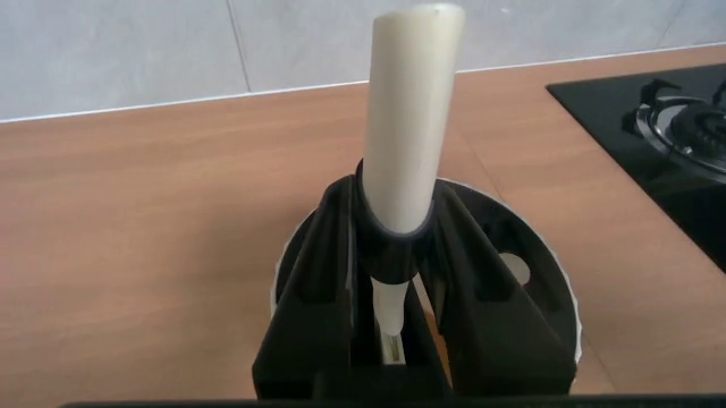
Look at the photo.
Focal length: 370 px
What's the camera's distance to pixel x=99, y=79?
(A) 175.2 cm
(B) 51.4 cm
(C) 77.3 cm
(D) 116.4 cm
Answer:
(B)
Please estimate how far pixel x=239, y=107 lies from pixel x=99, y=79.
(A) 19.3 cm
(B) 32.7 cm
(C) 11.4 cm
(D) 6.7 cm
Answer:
(A)
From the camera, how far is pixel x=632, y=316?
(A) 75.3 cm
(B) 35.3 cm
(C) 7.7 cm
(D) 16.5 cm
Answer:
(B)
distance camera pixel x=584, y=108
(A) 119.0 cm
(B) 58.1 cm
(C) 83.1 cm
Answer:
(B)
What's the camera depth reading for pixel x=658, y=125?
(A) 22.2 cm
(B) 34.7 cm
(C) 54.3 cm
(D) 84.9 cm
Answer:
(C)
